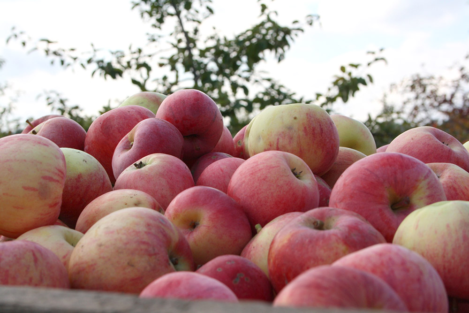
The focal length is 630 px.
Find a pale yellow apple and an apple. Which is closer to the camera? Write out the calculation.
Pale yellow apple: at (296, 134), depth ≈ 53.3 cm
Apple: at (128, 252), depth ≈ 36.7 cm
Comparison: 36.7 < 53.3
Closer: apple
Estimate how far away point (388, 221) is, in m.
0.415
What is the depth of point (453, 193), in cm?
48.2
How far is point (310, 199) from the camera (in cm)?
46.8
